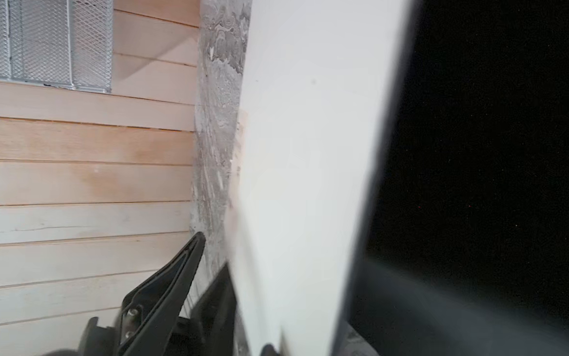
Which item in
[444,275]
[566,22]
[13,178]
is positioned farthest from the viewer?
[13,178]

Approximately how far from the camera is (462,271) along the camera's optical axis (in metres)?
0.125

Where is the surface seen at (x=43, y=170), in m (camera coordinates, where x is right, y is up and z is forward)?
(-0.416, 0.012, 0.565)

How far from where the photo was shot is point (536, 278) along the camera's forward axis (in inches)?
4.06

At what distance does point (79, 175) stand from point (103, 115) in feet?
0.360

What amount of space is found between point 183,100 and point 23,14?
25.7 cm

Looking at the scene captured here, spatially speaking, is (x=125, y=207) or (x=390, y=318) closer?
(x=390, y=318)

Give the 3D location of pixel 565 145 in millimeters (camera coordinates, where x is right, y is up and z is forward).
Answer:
(82, 9, 95)

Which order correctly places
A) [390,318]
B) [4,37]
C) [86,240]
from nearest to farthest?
[390,318]
[4,37]
[86,240]

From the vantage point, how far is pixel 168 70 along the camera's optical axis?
2.008ft

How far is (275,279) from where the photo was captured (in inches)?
4.21

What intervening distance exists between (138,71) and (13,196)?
0.288m

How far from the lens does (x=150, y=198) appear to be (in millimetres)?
652

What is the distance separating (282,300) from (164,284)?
14.5 centimetres

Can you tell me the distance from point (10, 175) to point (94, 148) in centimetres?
13.2

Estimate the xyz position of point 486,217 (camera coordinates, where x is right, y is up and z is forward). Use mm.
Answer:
(72, -13, 116)

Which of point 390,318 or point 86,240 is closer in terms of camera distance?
point 390,318

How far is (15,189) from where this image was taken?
1.817ft

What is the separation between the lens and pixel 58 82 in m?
0.472

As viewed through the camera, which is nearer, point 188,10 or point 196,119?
point 196,119

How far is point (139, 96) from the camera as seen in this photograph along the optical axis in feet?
1.973

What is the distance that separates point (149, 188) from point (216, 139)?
0.895ft

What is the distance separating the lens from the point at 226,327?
0.204 metres
